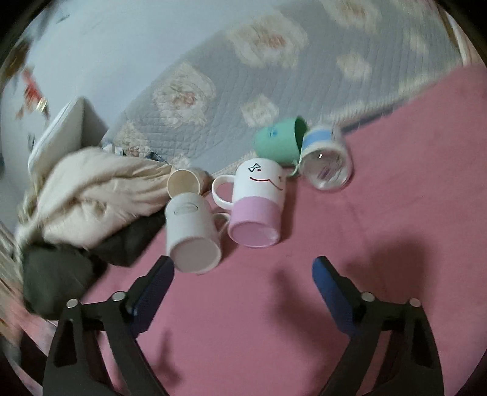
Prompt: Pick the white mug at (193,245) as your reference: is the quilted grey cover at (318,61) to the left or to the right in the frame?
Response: right

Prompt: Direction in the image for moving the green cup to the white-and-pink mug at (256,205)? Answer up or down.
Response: down

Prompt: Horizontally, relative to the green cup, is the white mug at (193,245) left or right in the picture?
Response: left

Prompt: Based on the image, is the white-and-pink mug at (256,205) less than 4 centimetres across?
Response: No

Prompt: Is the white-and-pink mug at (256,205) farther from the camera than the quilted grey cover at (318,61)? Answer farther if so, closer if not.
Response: closer

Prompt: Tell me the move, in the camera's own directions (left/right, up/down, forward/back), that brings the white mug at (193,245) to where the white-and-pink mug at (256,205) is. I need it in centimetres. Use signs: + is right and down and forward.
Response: [7.7, -5.0, -0.8]

